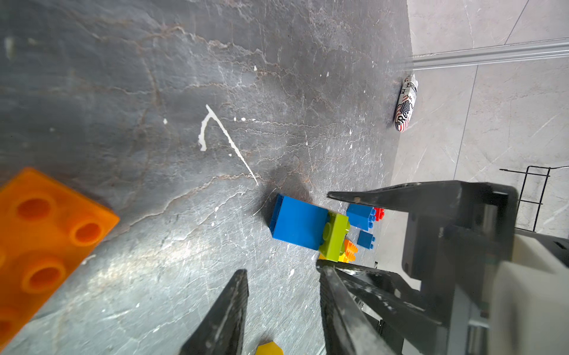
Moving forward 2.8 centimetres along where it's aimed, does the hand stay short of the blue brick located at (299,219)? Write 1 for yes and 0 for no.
1
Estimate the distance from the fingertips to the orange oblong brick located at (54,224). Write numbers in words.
nine centimetres
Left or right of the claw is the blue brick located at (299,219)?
right
